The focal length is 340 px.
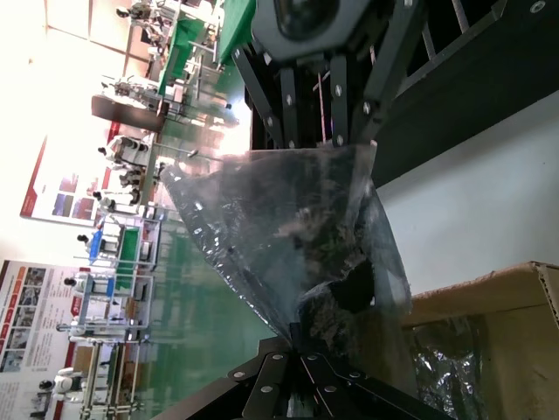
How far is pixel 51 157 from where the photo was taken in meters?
6.84

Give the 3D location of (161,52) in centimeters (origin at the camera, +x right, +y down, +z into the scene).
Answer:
(-203.3, -273.2, 596.1)

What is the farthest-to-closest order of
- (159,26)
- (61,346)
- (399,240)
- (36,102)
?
(36,102)
(61,346)
(159,26)
(399,240)

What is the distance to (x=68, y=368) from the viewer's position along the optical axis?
572.0cm

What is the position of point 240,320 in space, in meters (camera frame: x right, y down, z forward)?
(-0.311, 0.953, 2.910)

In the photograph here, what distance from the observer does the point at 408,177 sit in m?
0.52

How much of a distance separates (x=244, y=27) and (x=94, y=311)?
5.97 meters

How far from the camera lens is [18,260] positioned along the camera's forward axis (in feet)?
20.52

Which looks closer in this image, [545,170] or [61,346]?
[545,170]

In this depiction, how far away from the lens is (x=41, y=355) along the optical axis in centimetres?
603.3

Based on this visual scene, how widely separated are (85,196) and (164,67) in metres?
3.23

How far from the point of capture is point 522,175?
380mm

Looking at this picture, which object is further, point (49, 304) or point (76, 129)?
point (76, 129)

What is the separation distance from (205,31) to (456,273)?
19.035 ft

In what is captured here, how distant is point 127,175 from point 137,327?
2.81 meters

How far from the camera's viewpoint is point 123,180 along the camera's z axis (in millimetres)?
4670

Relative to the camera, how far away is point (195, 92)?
19.794 feet
